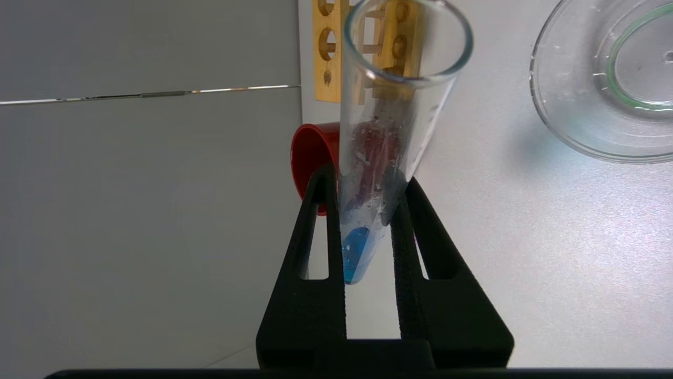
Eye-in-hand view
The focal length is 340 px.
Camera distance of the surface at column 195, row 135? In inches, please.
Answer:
about 16.5 in
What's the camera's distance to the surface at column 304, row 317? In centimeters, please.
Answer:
about 7.4 cm
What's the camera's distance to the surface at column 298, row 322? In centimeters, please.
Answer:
about 7.2 cm
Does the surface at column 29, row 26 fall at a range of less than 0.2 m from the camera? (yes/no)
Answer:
no
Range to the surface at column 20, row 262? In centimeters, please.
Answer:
about 36.5 cm
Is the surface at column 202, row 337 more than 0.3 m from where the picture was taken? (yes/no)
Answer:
yes
